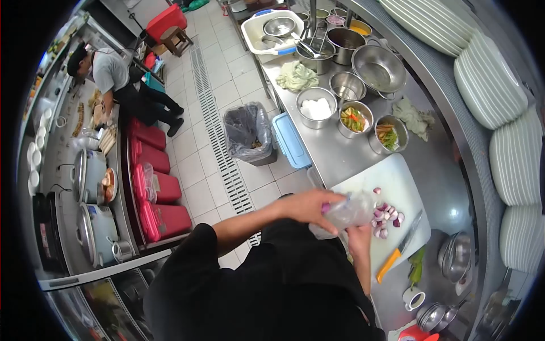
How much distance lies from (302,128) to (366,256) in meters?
0.490

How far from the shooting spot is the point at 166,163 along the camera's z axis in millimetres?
1546

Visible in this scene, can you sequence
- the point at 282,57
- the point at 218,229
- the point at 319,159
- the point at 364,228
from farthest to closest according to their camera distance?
the point at 282,57 > the point at 319,159 > the point at 364,228 > the point at 218,229

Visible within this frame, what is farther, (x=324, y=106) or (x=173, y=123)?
(x=173, y=123)

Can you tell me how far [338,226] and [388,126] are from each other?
1.495 feet

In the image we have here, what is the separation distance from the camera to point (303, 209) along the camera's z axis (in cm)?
34.8

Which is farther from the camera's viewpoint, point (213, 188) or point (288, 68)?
point (213, 188)

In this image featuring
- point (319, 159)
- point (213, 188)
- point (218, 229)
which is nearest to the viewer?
point (218, 229)

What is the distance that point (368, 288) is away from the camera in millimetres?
341

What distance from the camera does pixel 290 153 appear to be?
3.474 feet

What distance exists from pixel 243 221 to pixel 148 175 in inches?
47.66

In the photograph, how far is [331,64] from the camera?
0.635m

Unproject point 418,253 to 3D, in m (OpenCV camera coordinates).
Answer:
(0.534, 0.314, 0.505)

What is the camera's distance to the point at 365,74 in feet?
1.998

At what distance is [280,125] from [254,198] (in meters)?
0.706

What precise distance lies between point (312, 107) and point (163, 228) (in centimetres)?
129.9

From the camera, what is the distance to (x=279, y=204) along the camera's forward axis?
13.98 inches

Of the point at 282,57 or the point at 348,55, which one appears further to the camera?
the point at 282,57

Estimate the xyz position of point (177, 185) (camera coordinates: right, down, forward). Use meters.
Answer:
(-1.104, 0.109, 1.527)

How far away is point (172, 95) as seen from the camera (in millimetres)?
1762

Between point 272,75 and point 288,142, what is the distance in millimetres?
458

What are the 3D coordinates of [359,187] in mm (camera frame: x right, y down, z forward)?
(247, 43, 558)

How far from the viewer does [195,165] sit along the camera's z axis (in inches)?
62.84
